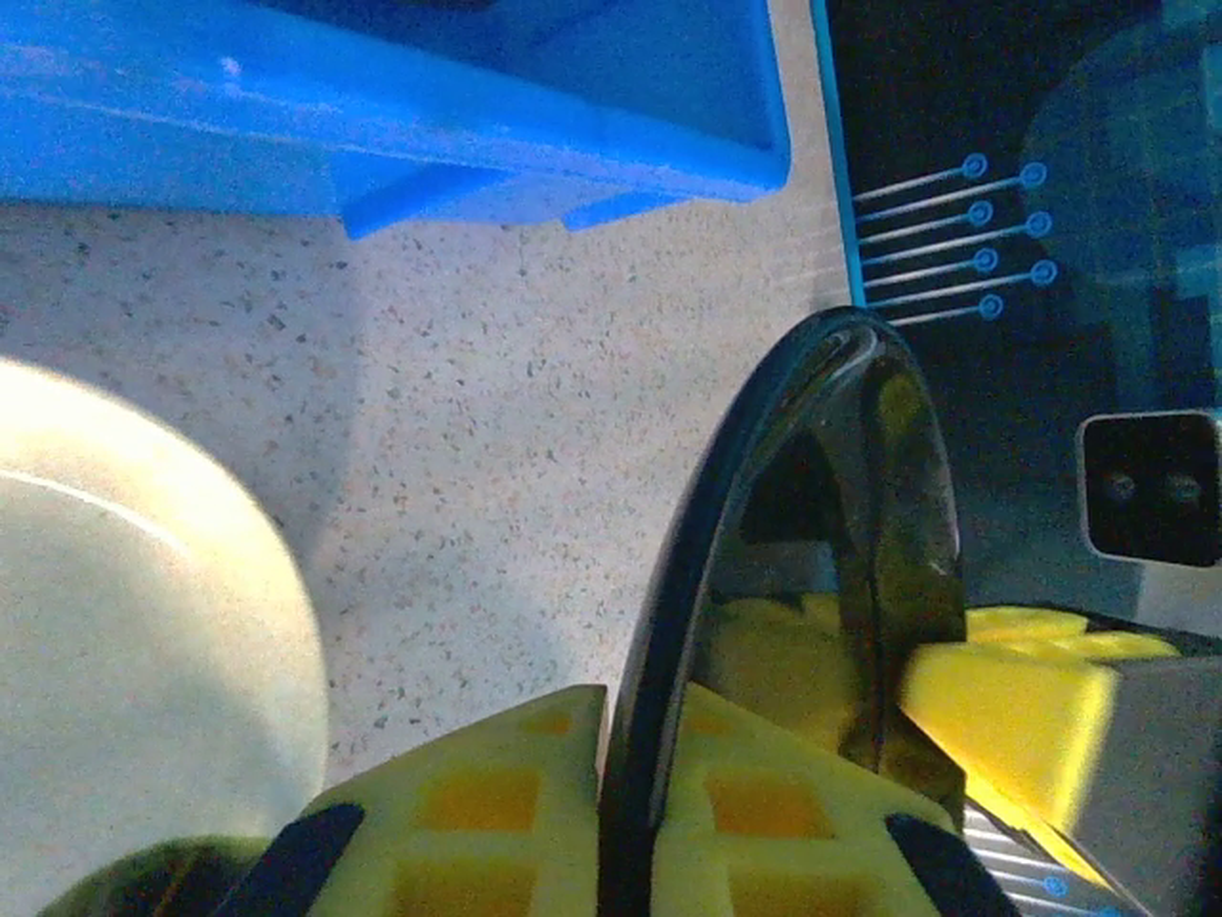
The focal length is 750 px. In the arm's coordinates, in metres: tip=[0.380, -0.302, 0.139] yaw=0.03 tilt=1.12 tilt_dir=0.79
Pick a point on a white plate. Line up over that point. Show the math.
White plate: pixel (163, 686)
Where the gripper would land: (163, 673)
Error right in the image ≈ 0.001 m
Error up in the image ≈ -0.003 m
Image right, in the arm's axes = (cos(yaw), sin(yaw)) = (cos(0.03), sin(0.03)) = (1.000, 0.030)
Image up, in the arm's axes = (-sin(yaw), cos(yaw)) = (-0.030, 1.000)
Move = error right × image right + error up × image up = 0.001 × (1.000, 0.030) + (-0.003) × (-0.030, 1.000) = (0.001, -0.003) m
Target = tip + move = (0.380, -0.302) + (0.001, -0.003) = (0.381, -0.305) m
Distance to move = √(0.001² + (-0.003)²) = 0.003 m
Lined up before the move (within 0.02 m)? 0.003 < 0.02, so yes
